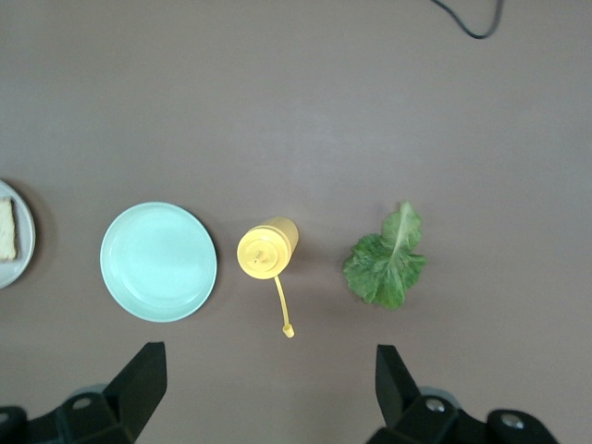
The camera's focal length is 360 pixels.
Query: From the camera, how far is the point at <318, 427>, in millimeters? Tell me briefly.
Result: Looking through the camera, the point at <318, 427> is about 611 millimeters away.
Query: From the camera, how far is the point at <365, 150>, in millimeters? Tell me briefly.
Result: Looking through the camera, the point at <365, 150> is about 564 millimeters away.
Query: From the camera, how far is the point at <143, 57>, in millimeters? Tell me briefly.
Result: Looking through the camera, the point at <143, 57> is about 580 millimeters away.
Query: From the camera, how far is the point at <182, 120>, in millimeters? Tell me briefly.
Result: Looking through the camera, the point at <182, 120> is about 584 millimeters away.
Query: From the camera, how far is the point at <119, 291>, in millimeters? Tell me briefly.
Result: Looking through the camera, the point at <119, 291> is about 596 millimeters away.
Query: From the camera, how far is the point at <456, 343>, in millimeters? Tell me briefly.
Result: Looking through the camera, the point at <456, 343> is about 578 millimeters away.
